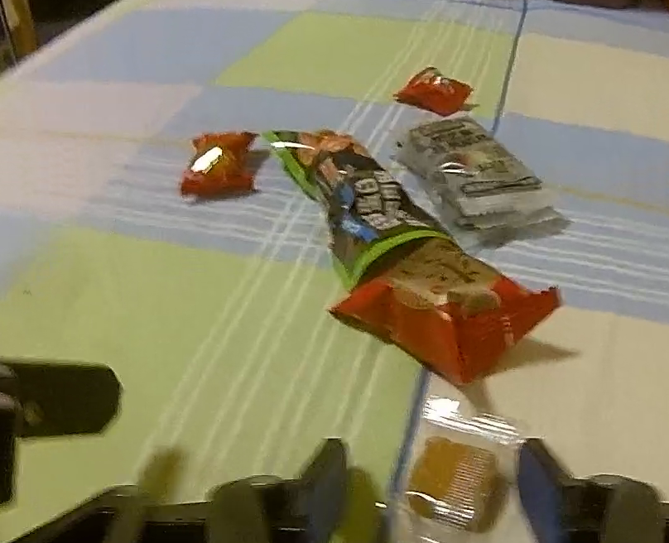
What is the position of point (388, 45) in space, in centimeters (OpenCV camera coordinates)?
(3.4, -15.8, 41.0)

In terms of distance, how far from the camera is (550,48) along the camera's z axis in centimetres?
40.0

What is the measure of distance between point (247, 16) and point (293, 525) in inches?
18.11

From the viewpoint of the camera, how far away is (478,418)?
175 mm

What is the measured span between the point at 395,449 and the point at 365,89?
241mm

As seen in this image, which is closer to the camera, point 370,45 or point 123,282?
point 123,282

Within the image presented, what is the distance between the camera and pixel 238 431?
18.1 cm

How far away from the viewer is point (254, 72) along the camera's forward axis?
38.2cm

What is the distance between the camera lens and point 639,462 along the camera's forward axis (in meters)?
0.156

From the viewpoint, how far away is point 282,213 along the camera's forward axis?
0.262 metres

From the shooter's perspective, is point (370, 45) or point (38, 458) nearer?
point (38, 458)

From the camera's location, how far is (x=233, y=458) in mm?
174

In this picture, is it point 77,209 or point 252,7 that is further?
point 252,7

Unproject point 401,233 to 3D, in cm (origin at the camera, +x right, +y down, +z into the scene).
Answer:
(2.3, -1.3, 21.5)

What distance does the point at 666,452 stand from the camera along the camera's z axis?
0.157 m

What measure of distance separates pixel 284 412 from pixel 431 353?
0.048 meters

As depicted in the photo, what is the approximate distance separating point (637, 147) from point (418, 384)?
19.3 centimetres
